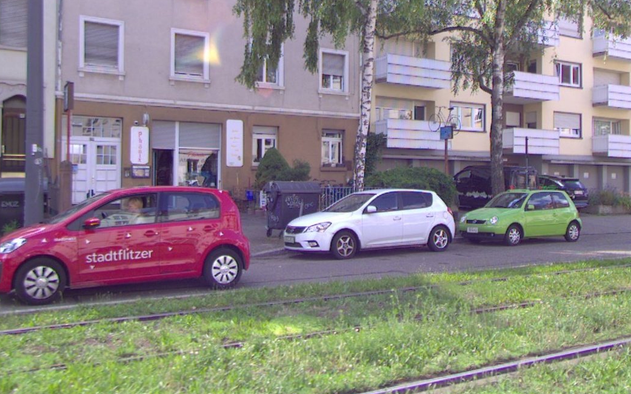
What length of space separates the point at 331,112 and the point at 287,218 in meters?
13.6

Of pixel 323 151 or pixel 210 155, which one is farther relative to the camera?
pixel 323 151

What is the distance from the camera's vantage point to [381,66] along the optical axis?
2657 cm

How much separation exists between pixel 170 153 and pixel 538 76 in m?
19.7

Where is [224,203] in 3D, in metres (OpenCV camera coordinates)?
(-1.35, 0.08, 8.86)

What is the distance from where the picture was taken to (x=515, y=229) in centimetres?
1574

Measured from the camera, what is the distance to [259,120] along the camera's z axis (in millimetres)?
24785

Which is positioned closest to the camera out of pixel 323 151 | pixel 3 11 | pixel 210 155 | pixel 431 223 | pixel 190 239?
pixel 190 239

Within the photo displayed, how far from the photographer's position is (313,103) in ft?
84.7

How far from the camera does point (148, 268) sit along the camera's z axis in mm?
8205

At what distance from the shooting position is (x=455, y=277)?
8337 millimetres

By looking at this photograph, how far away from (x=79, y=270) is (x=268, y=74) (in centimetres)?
1850

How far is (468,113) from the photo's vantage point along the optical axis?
30.4 m

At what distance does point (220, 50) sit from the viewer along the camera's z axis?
77.6ft

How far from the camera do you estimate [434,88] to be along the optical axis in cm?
2907

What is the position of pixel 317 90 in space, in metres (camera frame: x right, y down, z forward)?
(0.11, -4.46, 25.87)

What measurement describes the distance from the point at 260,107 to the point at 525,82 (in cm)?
1475

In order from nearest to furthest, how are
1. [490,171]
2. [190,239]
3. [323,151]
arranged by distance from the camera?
1. [190,239]
2. [490,171]
3. [323,151]

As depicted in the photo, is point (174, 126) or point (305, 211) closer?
point (305, 211)

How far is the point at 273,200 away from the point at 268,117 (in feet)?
32.9

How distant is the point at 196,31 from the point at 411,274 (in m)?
17.4

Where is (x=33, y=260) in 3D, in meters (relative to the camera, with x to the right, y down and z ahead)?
(-3.51, 0.75, 7.55)
